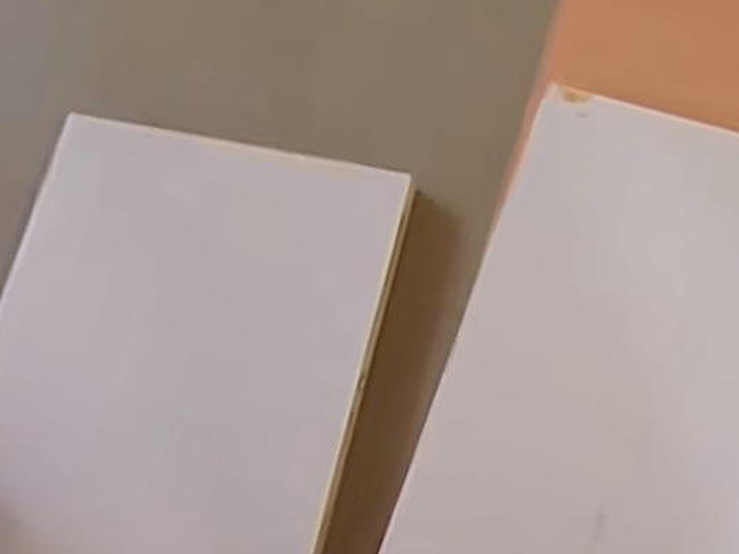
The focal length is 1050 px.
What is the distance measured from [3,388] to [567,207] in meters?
0.372

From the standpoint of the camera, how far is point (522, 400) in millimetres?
655

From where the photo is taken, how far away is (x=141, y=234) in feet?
2.424

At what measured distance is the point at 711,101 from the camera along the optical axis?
2.249ft

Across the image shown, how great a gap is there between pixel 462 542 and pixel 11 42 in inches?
18.58

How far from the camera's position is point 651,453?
62.6 cm

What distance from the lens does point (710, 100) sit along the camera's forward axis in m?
0.686

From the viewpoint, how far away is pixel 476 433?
2.147 ft

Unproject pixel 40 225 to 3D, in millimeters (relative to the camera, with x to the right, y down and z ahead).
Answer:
(-204, -28, 767)

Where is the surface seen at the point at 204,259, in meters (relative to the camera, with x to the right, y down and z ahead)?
(-0.099, -0.008, 0.730)

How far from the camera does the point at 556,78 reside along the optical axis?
2.410ft

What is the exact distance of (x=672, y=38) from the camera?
2.281 ft

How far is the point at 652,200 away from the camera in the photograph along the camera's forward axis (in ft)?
2.235

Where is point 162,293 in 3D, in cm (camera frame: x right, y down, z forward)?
(-12.4, 1.4, 72.4)
